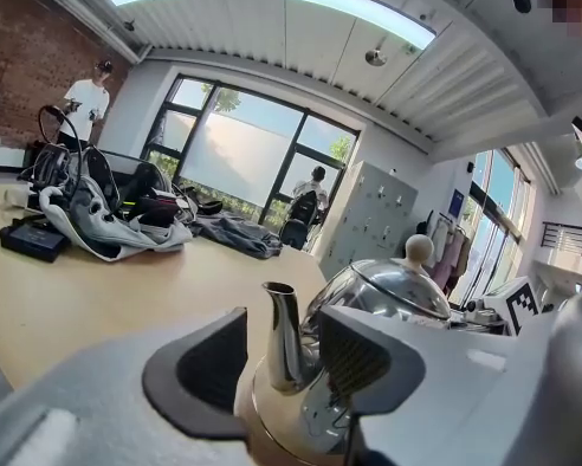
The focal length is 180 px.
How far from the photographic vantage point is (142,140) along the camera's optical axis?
2354 millimetres

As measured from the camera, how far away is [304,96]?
90.30 inches

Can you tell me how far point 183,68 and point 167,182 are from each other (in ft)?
11.58

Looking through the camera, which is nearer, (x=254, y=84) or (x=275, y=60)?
(x=275, y=60)

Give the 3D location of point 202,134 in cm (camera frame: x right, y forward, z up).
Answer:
(-150.4, 258.4, 169.8)

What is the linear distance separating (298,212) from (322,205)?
32.0 centimetres

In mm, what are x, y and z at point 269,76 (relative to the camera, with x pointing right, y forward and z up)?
(-298, 2121, 2373)

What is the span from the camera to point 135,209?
11.65 inches

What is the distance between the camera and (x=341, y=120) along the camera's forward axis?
2.55 metres

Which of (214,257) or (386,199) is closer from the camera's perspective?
(214,257)

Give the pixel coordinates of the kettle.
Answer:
[386,293]

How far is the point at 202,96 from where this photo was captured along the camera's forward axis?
248.1 centimetres

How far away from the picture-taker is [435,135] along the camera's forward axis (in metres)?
2.17

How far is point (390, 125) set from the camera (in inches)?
90.91

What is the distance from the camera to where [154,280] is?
0.27m

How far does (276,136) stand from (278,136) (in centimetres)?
3.9

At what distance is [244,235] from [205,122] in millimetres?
2997

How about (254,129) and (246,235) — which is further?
(254,129)
